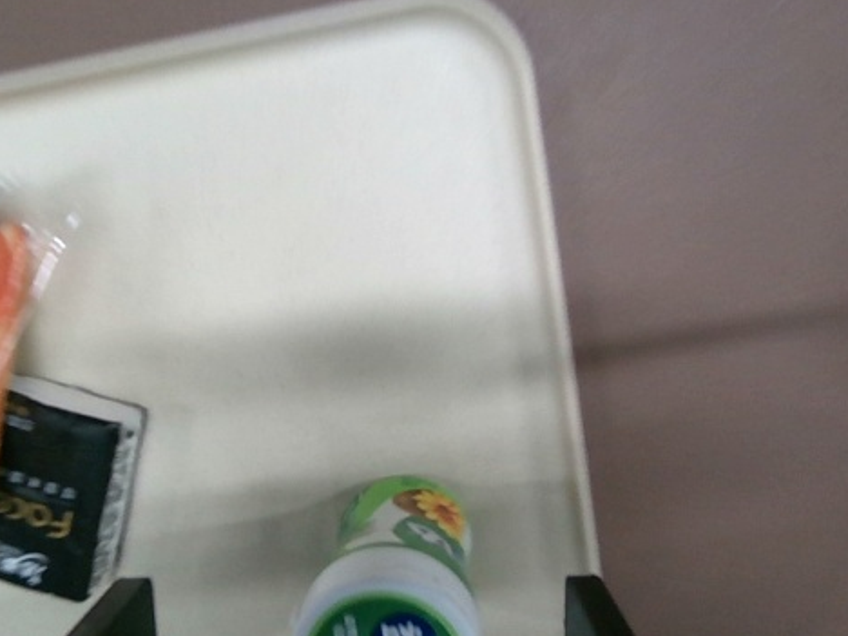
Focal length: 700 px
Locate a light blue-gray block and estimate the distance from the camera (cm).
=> There isn't a light blue-gray block in this view.
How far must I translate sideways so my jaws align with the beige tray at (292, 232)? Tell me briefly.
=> 3.4 centimeters to the left, more or less.
